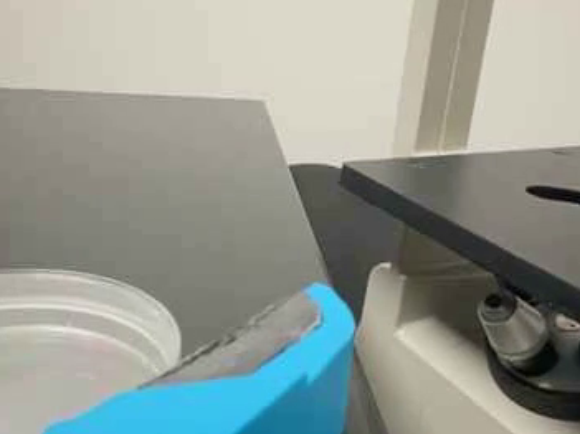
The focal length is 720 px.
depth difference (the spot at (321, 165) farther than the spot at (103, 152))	0.674 m
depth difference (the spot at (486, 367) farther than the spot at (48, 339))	0.139 m
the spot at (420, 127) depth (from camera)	0.418 m
